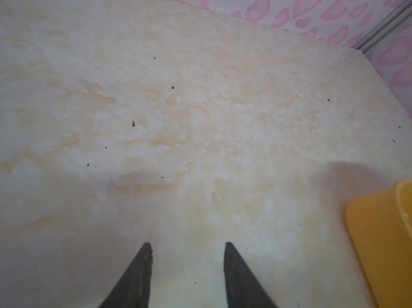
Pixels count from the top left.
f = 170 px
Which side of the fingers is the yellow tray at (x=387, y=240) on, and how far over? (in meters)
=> 0.221 m to the right to line up with the yellow tray at (x=387, y=240).
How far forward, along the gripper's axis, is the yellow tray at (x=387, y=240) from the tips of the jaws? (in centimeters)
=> Around 6.5 cm forward.
